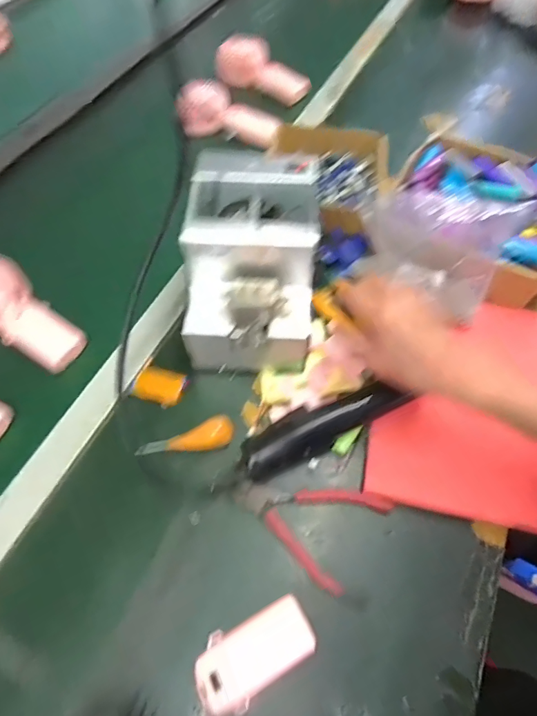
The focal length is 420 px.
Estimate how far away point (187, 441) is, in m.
0.42
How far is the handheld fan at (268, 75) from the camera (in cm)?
76.6
